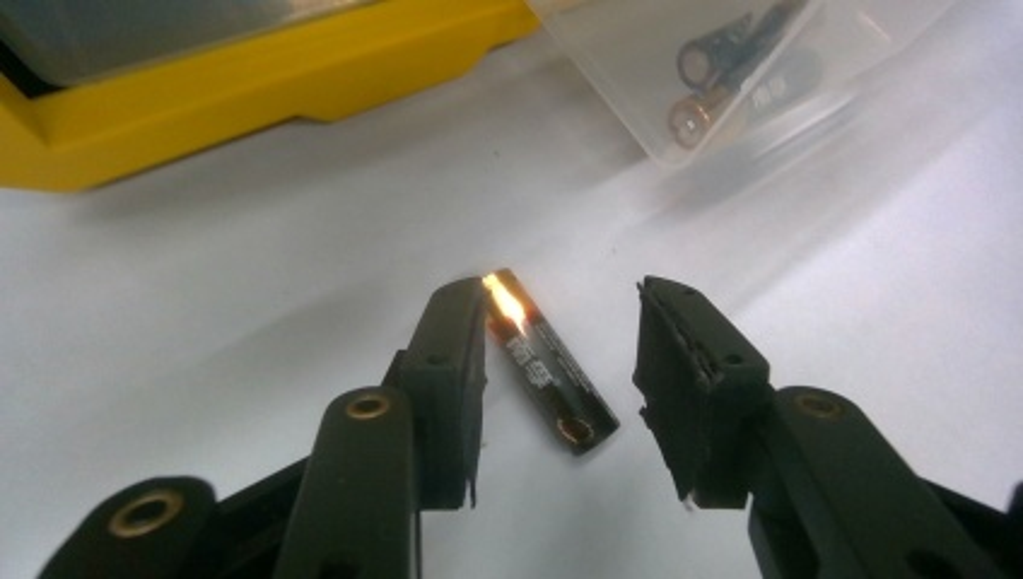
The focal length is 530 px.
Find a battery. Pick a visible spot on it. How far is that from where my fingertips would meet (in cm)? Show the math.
Where the fingertips would meet: at (556, 324), depth ≈ 11.4 cm
Battery: at (580, 418), depth ≈ 12.6 cm
Forward = object depth − fingertip depth = 12.6 − 11.4 = 1.2 cm
Right of the fingertips ≈ 0.7 cm
Down from the fingertips ≈ 2.3 cm
Straight-line distance = √(forward² + right² + down²) = √(1.2² + 0.7² + 2.3²) = 2.7 cm
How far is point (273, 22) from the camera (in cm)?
13.8
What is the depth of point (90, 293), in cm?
12.9
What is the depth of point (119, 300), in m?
0.130
